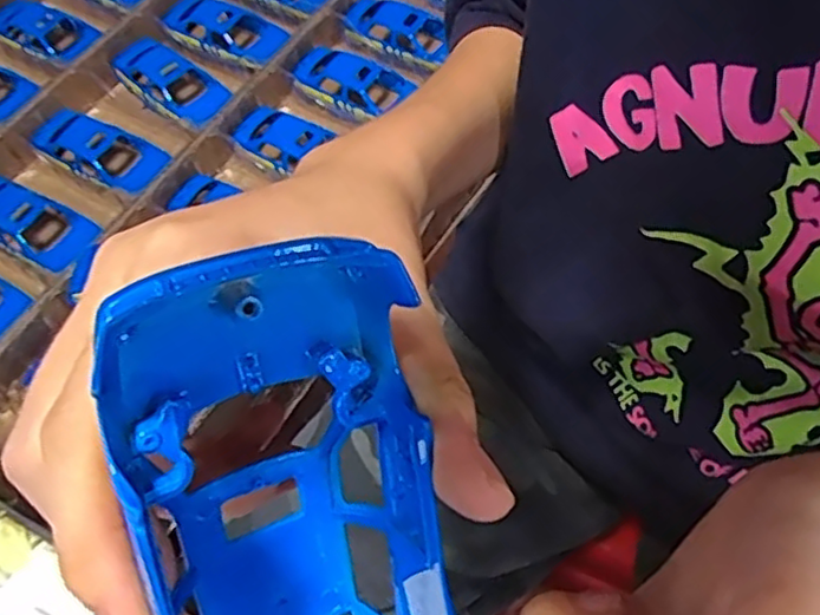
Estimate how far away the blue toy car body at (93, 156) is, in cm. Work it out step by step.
Edges: (40, 126), (156, 178)
True size ≈ 10.4 cm
Apparent size = √((156 - 40)² + (178 - 126)²) = 127 px
Focal length ≈ 730 px
Depth = focal length · true size / apparent size = 730 · 10.4 / 127 = 59.8 cm
